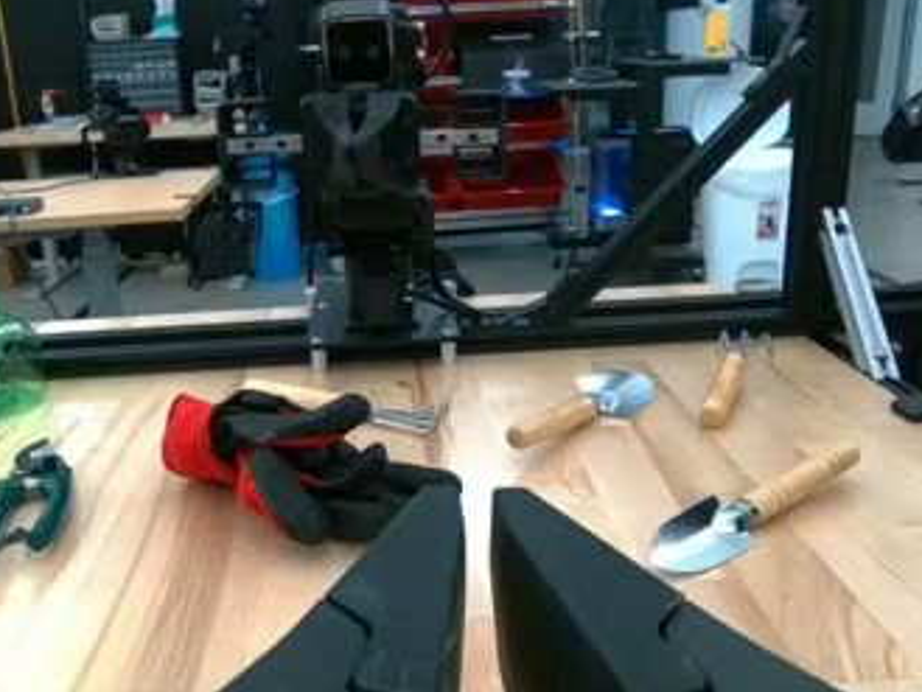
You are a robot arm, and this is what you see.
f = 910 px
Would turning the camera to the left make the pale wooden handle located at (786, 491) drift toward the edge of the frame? Yes.
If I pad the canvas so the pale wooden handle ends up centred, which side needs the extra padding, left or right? Right.
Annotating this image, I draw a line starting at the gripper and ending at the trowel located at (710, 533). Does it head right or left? Right.
